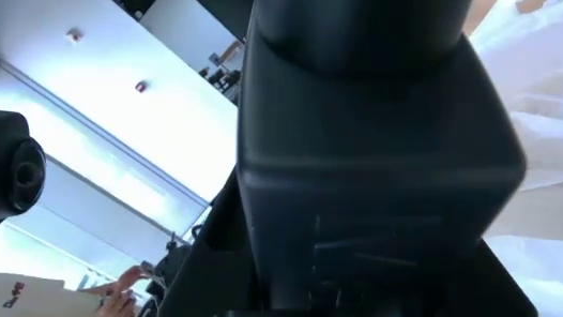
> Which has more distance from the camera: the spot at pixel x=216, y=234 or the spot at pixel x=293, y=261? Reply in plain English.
That would be the spot at pixel x=216, y=234.
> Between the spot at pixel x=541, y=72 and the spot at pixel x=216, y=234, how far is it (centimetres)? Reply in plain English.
The distance is about 44.8 cm.
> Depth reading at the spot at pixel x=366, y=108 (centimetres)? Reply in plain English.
About 5.3 cm from the camera.
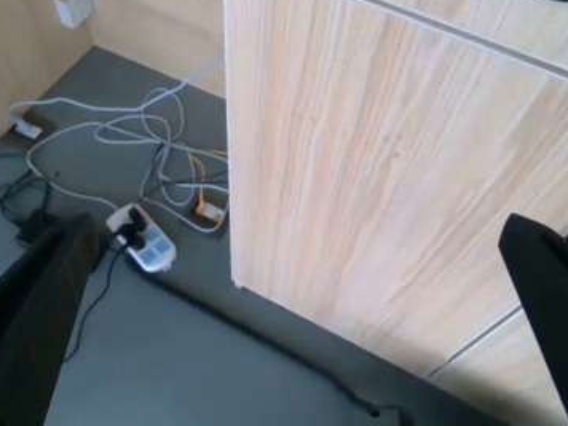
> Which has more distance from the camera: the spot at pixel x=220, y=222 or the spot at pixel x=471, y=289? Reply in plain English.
That would be the spot at pixel x=220, y=222.
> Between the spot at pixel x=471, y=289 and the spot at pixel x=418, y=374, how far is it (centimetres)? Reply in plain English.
The distance is about 33.7 cm.
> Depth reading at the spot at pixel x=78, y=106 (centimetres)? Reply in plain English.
About 123.9 cm from the camera.
